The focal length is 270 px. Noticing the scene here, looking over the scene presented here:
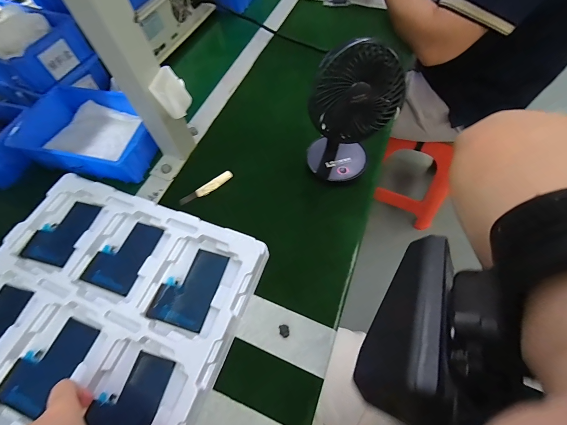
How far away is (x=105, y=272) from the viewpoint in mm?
337

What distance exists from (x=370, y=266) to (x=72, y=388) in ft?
2.278

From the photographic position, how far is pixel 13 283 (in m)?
0.337

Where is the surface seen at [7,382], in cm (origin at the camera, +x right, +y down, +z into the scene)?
(-29.1, 17.9, 28.6)

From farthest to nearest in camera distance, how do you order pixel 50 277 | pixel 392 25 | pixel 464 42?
pixel 392 25, pixel 464 42, pixel 50 277

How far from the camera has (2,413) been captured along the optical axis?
0.273 metres

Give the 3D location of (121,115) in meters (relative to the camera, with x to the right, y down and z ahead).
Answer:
(-0.279, -0.168, 0.468)

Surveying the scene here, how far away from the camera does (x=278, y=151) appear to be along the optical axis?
1.632 feet

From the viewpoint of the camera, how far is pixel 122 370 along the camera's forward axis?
0.934ft

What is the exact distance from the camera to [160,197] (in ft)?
1.389

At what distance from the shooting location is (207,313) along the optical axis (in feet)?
1.008

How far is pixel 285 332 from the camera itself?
0.316m

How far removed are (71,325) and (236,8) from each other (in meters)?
0.740

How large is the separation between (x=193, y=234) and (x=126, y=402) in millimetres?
185

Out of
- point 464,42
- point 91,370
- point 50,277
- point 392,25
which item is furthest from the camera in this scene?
point 392,25

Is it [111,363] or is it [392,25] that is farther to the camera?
[392,25]

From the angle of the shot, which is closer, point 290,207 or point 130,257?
point 130,257

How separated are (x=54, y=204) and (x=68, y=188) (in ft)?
0.092

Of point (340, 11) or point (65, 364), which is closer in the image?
point (65, 364)

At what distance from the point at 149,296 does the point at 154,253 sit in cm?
5.3

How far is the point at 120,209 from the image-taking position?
14.54 inches

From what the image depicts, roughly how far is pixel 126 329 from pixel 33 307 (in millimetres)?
122

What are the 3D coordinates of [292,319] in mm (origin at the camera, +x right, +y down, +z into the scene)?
(11, 128, 324)
